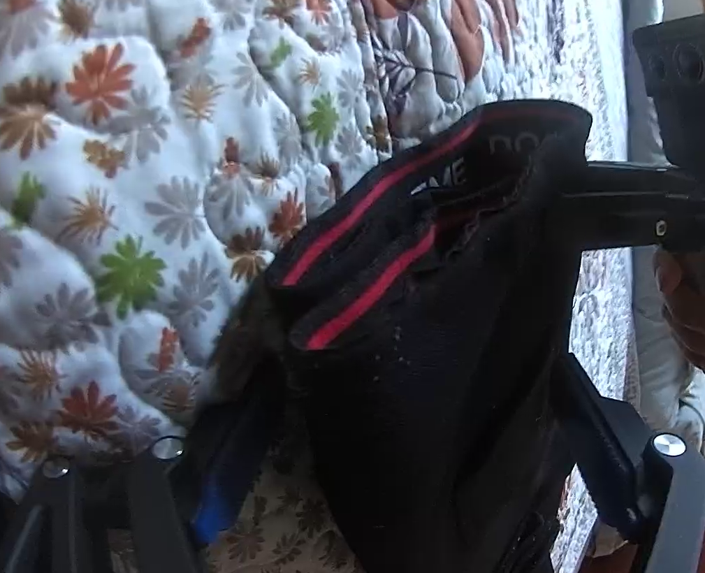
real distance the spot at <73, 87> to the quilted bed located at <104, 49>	1.1 centimeters.
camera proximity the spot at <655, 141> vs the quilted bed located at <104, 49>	The quilted bed located at <104, 49>.
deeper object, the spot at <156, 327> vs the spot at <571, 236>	The spot at <571, 236>.
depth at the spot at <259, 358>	12.8 centimeters.
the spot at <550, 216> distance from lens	13.4 centimeters.
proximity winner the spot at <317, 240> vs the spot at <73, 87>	The spot at <73, 87>.
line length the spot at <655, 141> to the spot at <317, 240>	106.9 centimeters.
